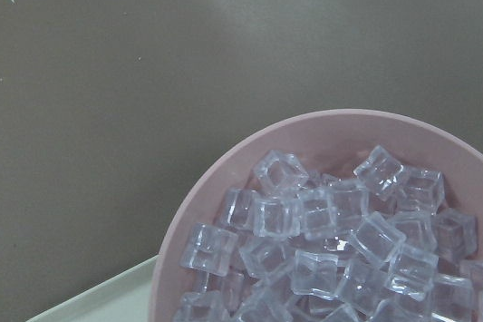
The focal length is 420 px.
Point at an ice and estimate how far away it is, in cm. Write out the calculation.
Position in the image: (209, 248)
Edges: (187, 243), (230, 256)
Size in the image = √((230 - 187)² + (256 - 243)²) = 45 px
Real size ≈ 2.5 cm
Depth = focal length × real size / size in the image = 420 × 2.5 / 45 = 23.3 cm
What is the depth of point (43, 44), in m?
0.390
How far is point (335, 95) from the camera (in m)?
0.357
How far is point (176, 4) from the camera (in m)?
0.407
